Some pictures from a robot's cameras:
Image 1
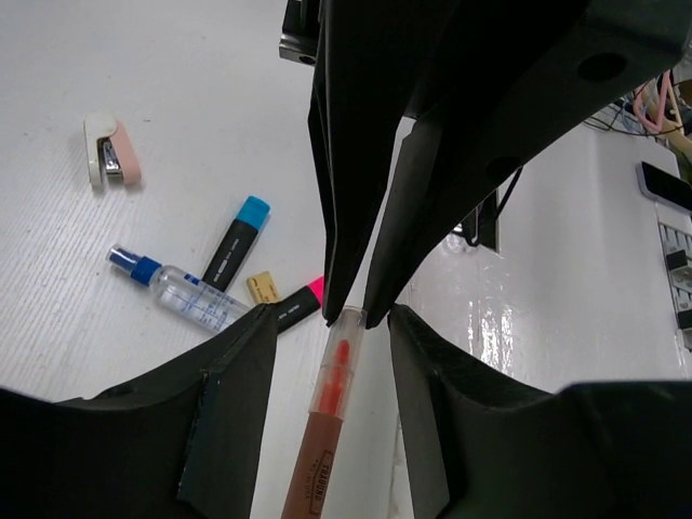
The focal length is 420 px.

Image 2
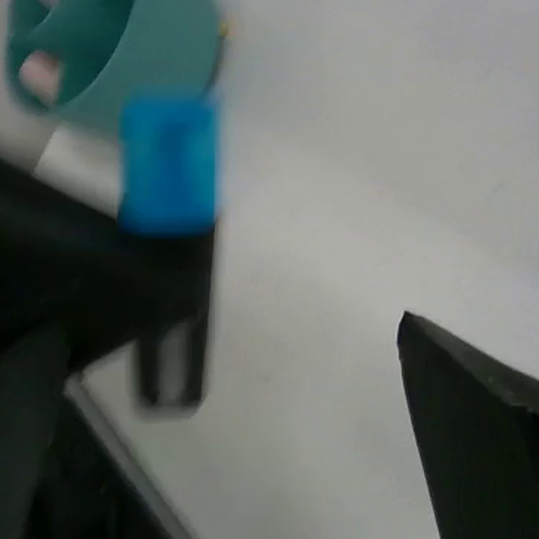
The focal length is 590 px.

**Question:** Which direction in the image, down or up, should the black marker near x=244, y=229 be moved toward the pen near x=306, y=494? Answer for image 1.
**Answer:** down

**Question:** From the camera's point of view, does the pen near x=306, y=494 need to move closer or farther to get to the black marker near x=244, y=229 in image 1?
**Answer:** farther

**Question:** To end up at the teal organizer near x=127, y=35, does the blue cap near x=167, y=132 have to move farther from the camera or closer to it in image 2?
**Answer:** farther

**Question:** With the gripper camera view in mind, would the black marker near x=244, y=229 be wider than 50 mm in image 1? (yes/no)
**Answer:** no

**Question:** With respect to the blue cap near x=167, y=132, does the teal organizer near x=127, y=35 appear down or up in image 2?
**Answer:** up

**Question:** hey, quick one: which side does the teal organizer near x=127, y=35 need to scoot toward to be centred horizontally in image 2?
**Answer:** right

